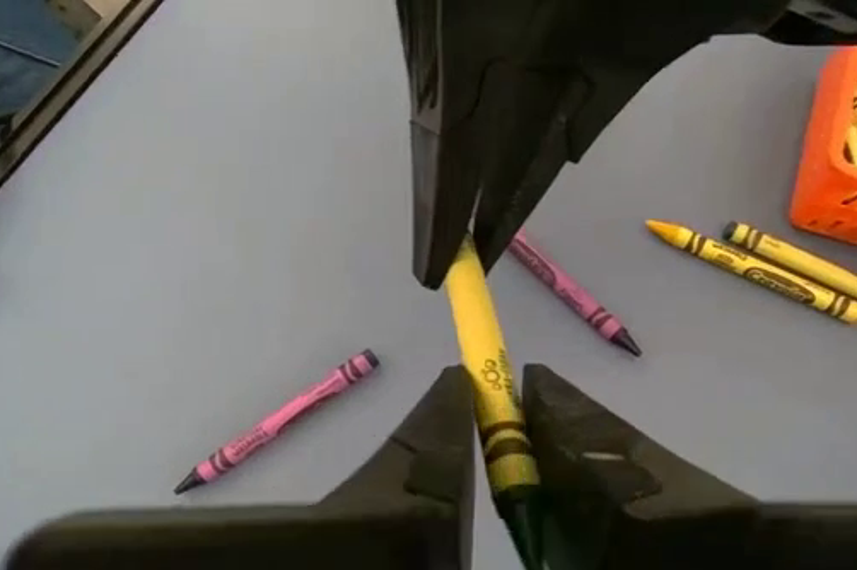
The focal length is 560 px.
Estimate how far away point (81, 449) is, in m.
0.22
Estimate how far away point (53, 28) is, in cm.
29.8
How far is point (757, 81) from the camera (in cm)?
27.3
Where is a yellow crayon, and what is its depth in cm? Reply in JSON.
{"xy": [714, 253], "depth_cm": 23.6}
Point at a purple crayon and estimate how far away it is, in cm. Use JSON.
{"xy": [350, 372], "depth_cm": 22.2}
